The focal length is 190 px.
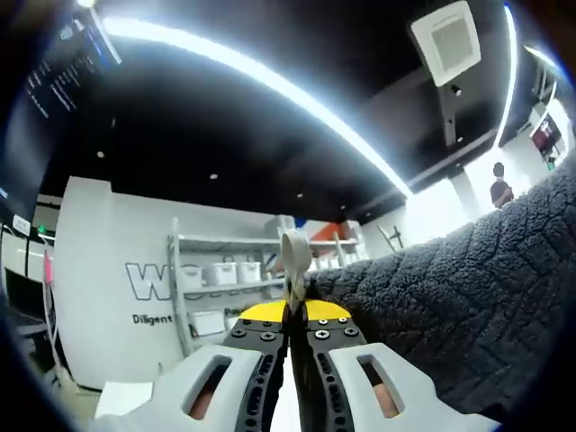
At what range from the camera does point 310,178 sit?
10.357 feet

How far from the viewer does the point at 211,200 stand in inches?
110.42

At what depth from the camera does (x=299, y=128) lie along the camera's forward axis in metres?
2.14

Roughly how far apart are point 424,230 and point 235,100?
5694mm

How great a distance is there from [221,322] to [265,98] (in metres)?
2.52

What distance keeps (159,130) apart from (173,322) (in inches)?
88.77

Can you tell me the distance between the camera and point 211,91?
1383mm

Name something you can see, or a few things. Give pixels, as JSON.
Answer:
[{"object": "dark grey fleecy towel", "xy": [468, 306]}]

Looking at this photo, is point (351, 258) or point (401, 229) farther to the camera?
point (401, 229)

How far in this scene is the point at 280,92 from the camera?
1.39m

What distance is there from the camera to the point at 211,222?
9.225ft

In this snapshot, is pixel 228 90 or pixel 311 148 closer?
pixel 228 90

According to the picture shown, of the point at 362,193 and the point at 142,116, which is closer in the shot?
the point at 142,116

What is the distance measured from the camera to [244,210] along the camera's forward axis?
335.5cm

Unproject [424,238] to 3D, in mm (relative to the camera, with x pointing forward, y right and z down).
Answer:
(4606, 3932, 695)

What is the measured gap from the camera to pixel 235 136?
1.98m

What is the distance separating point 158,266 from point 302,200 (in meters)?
2.79

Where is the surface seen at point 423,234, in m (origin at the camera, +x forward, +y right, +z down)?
(4.648, 3.921, 0.591)
